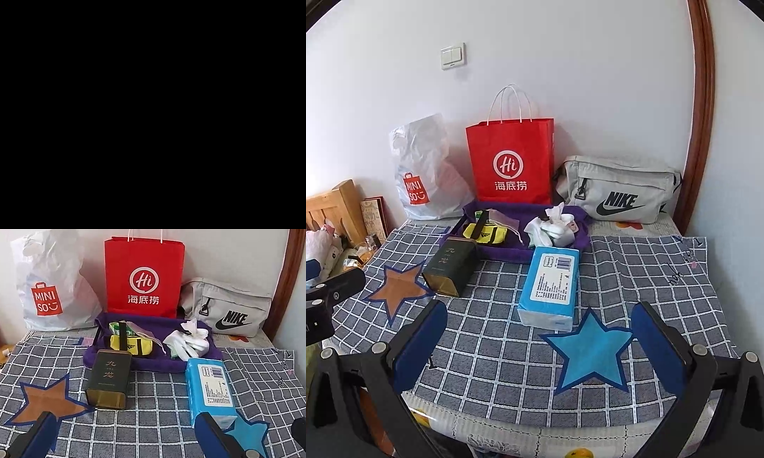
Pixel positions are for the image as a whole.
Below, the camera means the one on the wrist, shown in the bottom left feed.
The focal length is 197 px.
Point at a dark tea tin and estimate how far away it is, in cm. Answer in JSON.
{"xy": [108, 379], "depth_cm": 38.5}
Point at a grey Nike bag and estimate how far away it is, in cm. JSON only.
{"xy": [228, 308], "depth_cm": 56.5}
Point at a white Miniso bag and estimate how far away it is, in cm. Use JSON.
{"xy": [52, 283], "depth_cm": 46.3}
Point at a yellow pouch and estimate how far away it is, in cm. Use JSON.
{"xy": [131, 344], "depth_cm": 51.3}
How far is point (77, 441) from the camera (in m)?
0.344
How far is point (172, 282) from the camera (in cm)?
54.2
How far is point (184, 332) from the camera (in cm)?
51.8
